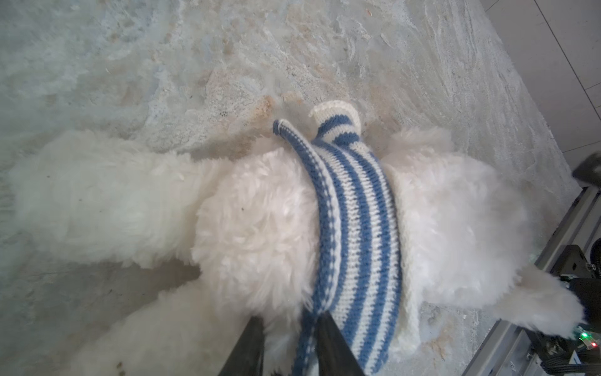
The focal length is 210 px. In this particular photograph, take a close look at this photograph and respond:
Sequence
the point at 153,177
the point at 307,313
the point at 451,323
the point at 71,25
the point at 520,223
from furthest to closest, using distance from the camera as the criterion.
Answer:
the point at 451,323, the point at 71,25, the point at 520,223, the point at 153,177, the point at 307,313

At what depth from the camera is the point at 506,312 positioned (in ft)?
0.427

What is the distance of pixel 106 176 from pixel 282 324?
0.108 meters

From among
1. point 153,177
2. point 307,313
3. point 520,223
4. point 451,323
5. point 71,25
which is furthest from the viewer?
point 451,323

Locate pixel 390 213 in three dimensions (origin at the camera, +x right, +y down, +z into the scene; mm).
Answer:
(51, 7, 107)

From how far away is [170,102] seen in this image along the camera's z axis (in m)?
0.172

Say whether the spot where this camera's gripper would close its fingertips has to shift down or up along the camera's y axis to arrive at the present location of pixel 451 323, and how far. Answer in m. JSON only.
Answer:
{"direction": "down", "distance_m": 0.075}

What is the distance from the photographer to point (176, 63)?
0.180m

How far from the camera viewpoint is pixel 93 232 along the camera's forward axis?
0.106 meters

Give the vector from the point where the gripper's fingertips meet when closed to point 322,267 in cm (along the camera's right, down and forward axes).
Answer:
(1.4, -2.5, -0.7)

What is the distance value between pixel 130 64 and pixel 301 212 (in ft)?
0.609

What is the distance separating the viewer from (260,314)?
0.085m

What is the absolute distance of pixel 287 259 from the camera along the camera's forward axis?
0.286 ft

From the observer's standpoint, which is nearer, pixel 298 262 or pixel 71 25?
pixel 298 262

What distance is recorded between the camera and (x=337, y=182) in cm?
10.0

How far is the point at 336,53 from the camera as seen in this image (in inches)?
9.90

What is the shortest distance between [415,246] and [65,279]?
0.674ft

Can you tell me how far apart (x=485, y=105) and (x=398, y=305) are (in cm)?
41.5

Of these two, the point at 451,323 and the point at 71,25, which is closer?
the point at 71,25

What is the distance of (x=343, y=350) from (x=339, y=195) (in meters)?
0.056

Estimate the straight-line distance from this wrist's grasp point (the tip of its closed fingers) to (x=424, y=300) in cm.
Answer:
8.5

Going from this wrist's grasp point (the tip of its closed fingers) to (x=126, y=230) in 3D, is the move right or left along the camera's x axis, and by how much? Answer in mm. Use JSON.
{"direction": "left", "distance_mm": 84}

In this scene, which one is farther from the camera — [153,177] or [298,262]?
[153,177]

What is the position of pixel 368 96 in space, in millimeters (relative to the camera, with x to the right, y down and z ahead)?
(96, -118, 255)

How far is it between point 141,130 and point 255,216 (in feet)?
0.435

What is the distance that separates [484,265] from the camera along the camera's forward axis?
0.124 metres

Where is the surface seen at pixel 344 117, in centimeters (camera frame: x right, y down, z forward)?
(3.9, -5.4, 14.8)
